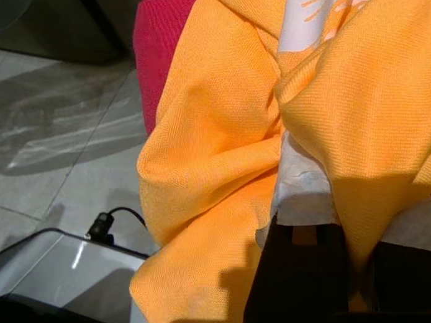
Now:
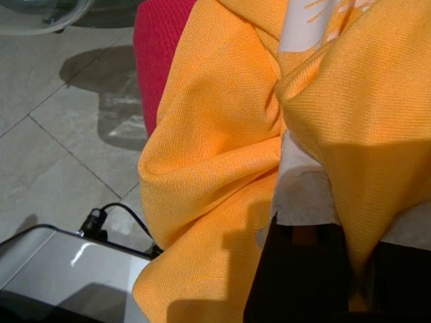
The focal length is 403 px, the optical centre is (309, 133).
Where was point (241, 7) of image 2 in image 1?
moved
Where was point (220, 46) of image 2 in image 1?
moved
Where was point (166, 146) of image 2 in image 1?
moved
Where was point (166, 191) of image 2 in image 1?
moved
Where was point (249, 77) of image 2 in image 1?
moved
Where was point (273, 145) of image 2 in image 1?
moved
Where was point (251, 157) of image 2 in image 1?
moved
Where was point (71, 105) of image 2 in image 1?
out of view
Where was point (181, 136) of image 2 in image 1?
moved
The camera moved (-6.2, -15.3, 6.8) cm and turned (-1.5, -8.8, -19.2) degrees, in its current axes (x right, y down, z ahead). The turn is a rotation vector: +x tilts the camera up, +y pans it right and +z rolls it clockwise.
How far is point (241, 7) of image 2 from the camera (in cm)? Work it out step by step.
In image 1: it moved, so can't triangulate
Estimated depth ≈ 11.1 cm
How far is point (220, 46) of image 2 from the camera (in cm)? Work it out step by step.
In image 1: it moved, so can't triangulate
Estimated depth ≈ 11.2 cm
